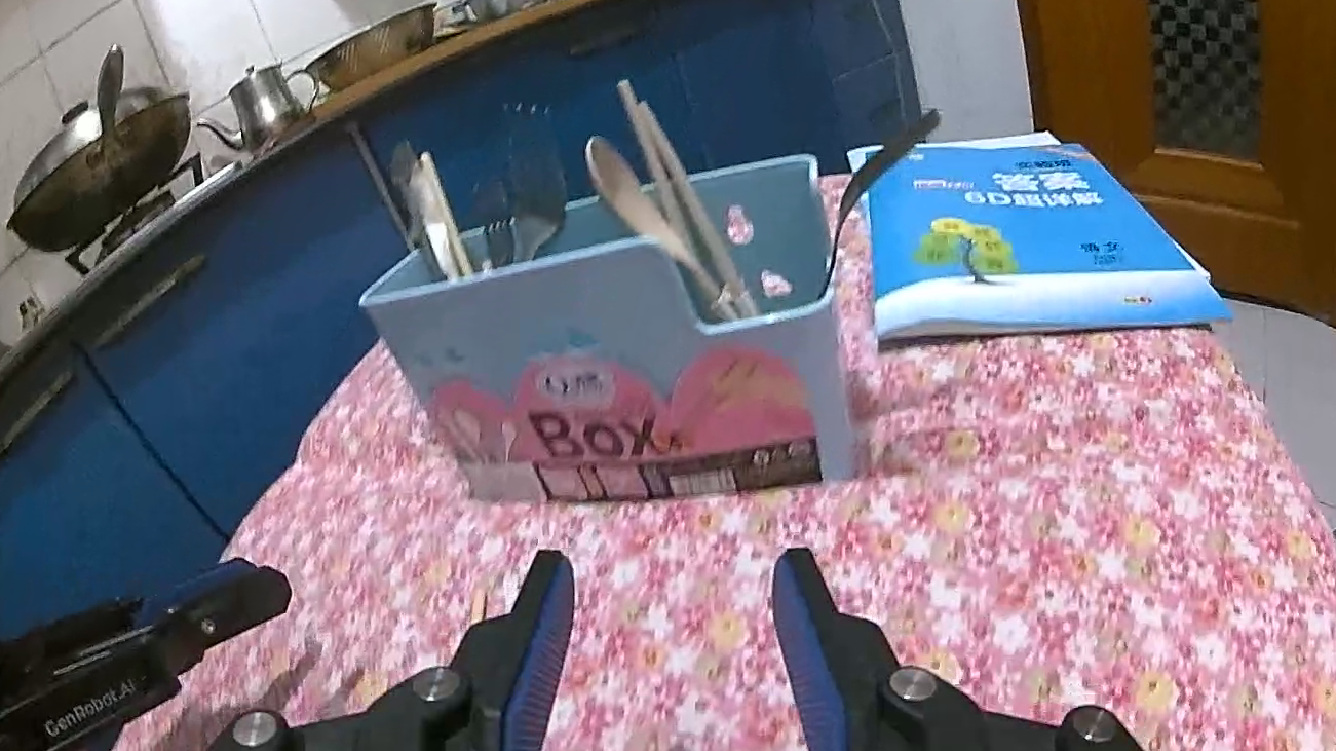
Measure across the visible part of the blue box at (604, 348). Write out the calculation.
Real size ≈ 12.8 cm
Edges: (586, 199), (623, 499)
Size in pixels = √((623 - 586)² + (499 - 199)²) = 302 px
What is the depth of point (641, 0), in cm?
75.6
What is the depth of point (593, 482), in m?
0.267
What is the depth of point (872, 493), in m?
0.225
